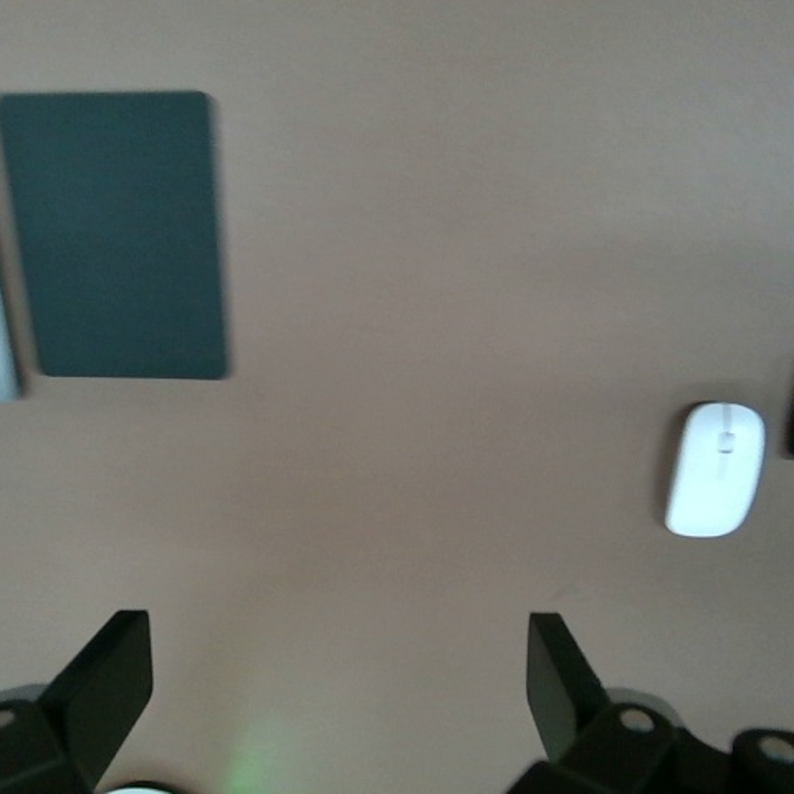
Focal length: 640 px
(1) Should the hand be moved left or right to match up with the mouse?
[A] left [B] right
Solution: B
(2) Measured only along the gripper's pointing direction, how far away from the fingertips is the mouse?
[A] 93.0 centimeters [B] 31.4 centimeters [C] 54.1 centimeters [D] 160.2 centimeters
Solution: B
